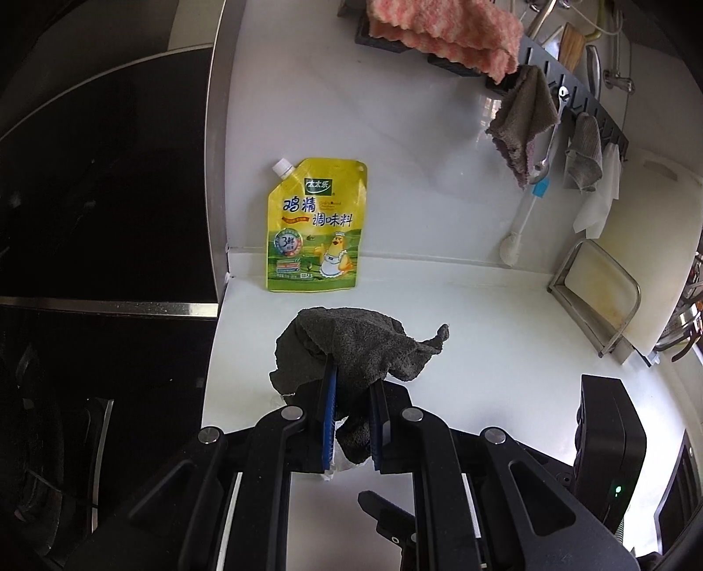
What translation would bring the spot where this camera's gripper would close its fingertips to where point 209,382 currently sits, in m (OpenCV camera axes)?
(-0.142, 0.054, 0.101)

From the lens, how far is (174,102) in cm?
15.4

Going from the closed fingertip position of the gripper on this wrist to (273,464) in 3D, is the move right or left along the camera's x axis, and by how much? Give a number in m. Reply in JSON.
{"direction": "left", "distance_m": 0.019}

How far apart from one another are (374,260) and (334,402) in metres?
0.323

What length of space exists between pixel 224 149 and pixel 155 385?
274 mm

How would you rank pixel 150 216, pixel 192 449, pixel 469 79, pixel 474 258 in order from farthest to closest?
pixel 474 258 → pixel 469 79 → pixel 150 216 → pixel 192 449

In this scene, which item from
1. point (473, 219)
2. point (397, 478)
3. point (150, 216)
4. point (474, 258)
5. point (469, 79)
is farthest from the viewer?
point (474, 258)

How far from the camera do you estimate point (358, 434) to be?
0.102 metres

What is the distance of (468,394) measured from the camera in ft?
0.902

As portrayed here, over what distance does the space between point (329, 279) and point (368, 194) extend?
0.126 meters

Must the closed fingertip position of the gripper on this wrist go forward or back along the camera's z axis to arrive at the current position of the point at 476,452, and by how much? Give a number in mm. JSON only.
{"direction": "back", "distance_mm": 67}

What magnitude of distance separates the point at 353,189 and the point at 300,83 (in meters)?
0.152

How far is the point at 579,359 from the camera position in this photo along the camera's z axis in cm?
35.2

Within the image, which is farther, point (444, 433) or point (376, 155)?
point (376, 155)

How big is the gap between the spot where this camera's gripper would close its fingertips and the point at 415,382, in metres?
0.178

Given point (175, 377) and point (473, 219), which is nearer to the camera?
point (175, 377)

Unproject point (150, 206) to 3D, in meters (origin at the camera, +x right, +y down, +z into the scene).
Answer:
(-0.210, -0.091, 0.211)

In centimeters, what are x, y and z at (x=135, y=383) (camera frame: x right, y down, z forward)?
(-22.5, 9.3, 20.0)

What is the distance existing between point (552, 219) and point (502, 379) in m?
0.344

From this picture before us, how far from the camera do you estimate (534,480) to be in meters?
0.044

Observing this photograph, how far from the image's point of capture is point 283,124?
262 millimetres

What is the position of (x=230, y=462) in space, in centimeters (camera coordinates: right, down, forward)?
(-3.5, 4.9, 6.1)

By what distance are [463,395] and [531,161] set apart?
0.292 meters

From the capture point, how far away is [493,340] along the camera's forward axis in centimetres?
35.6

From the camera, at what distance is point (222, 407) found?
8.47 inches

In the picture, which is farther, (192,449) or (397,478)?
(397,478)

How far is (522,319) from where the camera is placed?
0.414 m
